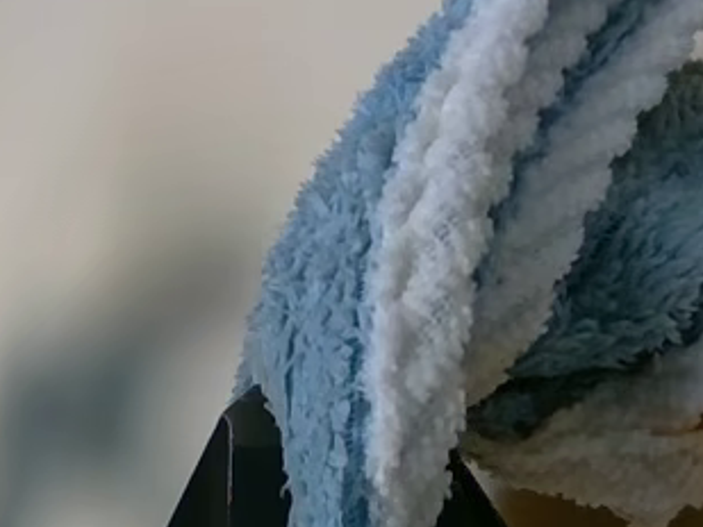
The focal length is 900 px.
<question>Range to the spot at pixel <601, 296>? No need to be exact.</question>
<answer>Around 11 centimeters.</answer>
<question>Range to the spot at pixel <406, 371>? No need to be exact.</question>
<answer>Around 9 centimeters.</answer>
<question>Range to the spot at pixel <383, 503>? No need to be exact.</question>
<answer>Around 8 centimeters.</answer>
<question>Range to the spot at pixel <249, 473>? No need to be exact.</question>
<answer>Around 9 centimeters.</answer>
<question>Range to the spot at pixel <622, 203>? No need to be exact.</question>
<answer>Around 11 centimeters.</answer>
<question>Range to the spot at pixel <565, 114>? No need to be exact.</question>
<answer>Around 10 centimeters.</answer>
